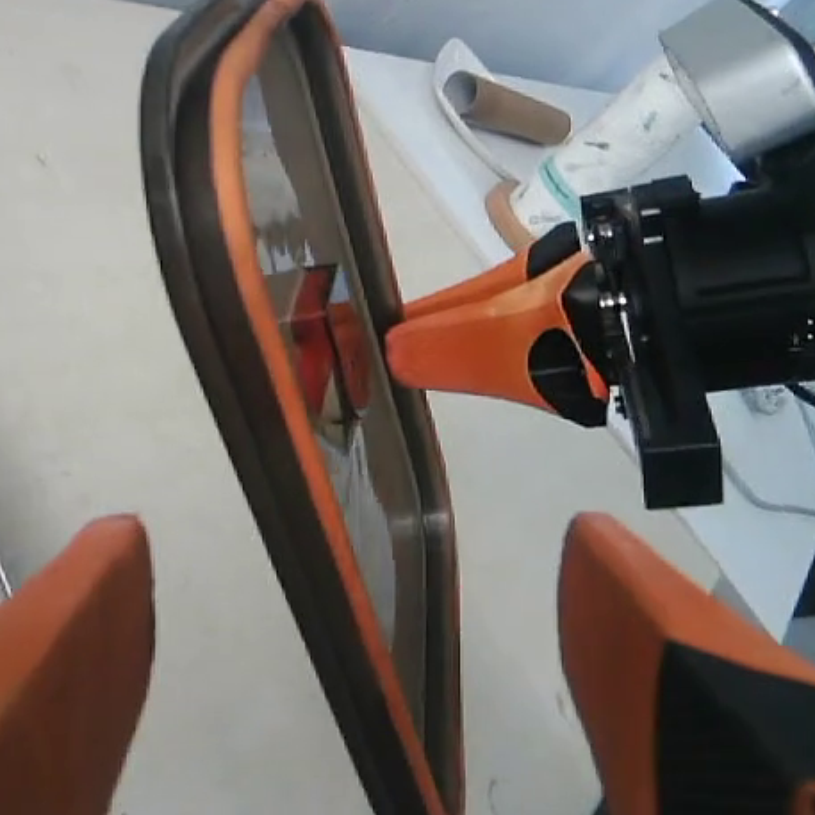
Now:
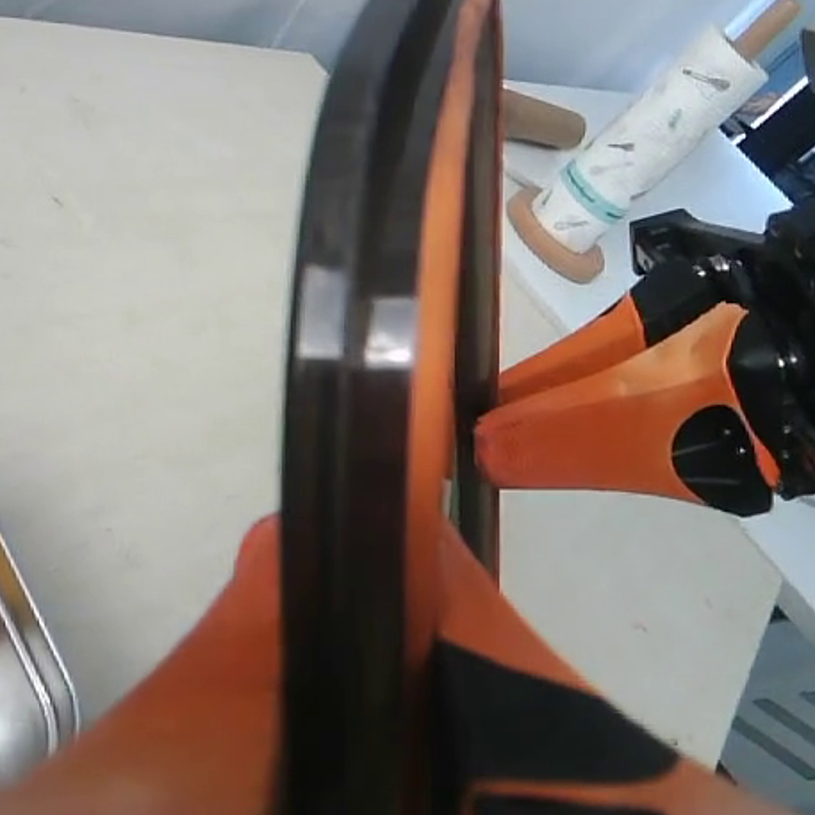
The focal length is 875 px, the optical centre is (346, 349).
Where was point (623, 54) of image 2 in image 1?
[616, 56]
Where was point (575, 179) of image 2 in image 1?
[551, 174]
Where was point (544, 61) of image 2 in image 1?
[537, 58]
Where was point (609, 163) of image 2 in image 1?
[583, 160]
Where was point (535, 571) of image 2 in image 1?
[477, 543]
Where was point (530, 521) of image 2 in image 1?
[477, 496]
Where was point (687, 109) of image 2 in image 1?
[661, 112]
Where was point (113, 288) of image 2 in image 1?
[87, 246]
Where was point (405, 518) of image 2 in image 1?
moved
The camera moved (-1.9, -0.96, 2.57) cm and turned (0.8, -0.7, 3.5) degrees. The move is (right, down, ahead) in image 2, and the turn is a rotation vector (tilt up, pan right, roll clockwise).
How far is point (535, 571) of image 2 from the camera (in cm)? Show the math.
In image 1: (477, 543)
Lens distortion: small
Without the rotation = (477, 543) rotated by (-0.8, 0.7, -3.5) degrees = (500, 548)
Shift in x = 500 - 535 = -35 px
Pixels from centre = 500 - 346 = 154 px
Depth = (focal length · move right - pixels from centre · move ahead) / shift = (875 · (-1.9) - 154 · 2.57) / (-35) = (-1662.5 - 395.78) / (-35) = -2058.28 / (-35) = 58.8 cm
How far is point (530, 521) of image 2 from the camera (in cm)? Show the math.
In image 1: (477, 496)
Lens distortion: small
Without the rotation = (477, 496) rotated by (-0.8, 0.7, -3.5) degrees = (497, 500)
Shift in x = 497 - 530 = -33 px
Pixels from centre = 497 - 346 = 151 px
Depth = (focal length · move right - pixels from centre · move ahead) / shift = (875 · (-1.9) - 151 · 2.57) / (-33) = (-1662.5 - 388.07) / (-33) = -2050.57 / (-33) = 62.1 cm
